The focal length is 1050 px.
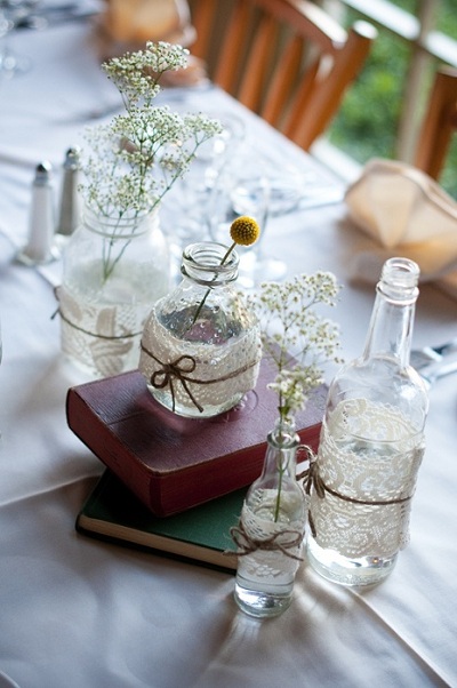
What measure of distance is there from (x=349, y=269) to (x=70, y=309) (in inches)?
18.7

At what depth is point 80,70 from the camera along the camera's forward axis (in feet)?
6.51

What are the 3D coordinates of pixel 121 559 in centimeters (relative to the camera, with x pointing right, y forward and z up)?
(-10, 99, -20)

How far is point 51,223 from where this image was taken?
56.7 inches

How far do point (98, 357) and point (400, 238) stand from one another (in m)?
0.55

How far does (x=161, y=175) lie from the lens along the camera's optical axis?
167 centimetres

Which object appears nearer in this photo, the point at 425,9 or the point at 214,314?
the point at 214,314

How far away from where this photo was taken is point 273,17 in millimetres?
2223

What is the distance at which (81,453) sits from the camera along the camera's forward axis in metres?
1.11

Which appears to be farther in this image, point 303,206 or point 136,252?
point 303,206

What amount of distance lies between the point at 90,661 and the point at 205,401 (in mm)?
277

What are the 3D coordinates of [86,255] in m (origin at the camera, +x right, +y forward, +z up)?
(-0.16, 1.21, 0.10)

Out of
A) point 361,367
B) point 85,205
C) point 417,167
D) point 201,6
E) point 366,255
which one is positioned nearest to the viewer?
point 361,367

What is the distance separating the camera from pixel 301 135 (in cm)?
207

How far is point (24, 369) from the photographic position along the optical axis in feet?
4.05

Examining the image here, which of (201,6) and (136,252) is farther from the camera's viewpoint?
(201,6)

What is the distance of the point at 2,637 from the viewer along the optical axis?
90 centimetres

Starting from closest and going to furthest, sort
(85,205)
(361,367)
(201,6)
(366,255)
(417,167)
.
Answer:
(361,367) → (85,205) → (366,255) → (417,167) → (201,6)

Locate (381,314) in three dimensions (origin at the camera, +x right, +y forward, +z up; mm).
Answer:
(131, 896, 25)

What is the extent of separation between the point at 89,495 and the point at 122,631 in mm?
168

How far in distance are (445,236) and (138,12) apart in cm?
87

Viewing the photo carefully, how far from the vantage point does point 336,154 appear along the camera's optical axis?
126 inches

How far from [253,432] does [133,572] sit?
0.59ft
